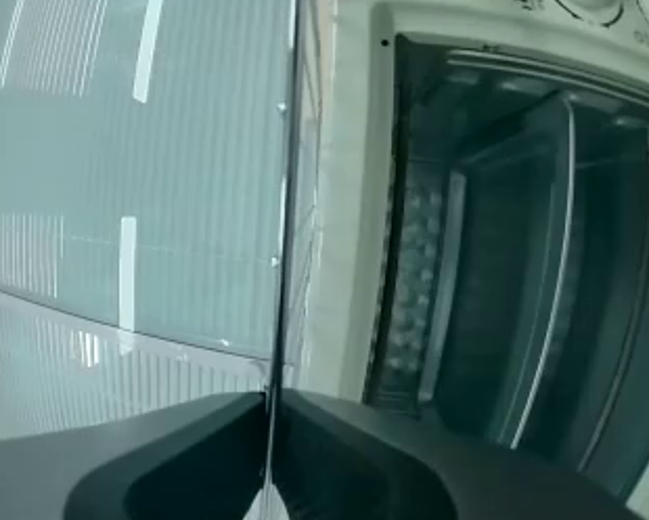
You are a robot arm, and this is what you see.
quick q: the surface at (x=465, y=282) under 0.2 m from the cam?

No

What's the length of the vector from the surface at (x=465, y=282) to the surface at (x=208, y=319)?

The surface at (x=465, y=282) and the surface at (x=208, y=319) are 0.375 m apart.

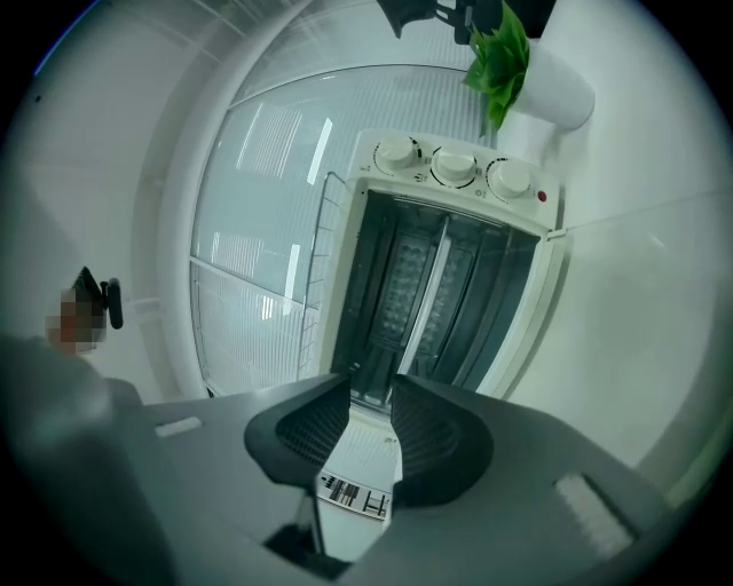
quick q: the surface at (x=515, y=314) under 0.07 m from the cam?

No

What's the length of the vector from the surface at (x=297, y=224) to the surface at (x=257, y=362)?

The surface at (x=297, y=224) and the surface at (x=257, y=362) are 0.734 m apart.

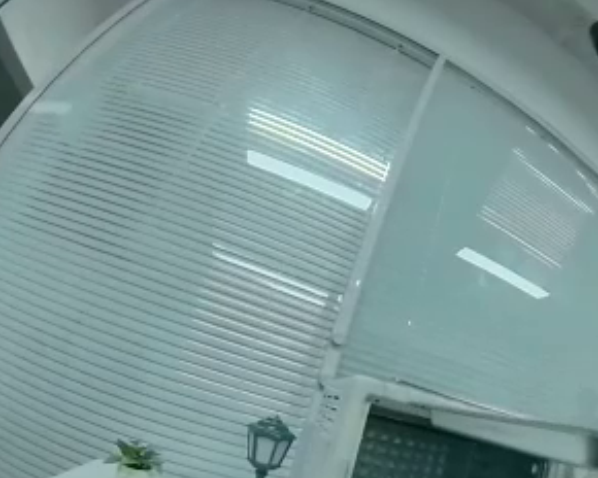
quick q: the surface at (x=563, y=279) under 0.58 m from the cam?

No

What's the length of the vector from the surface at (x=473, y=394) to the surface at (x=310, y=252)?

The surface at (x=473, y=394) and the surface at (x=310, y=252) are 0.530 m apart.

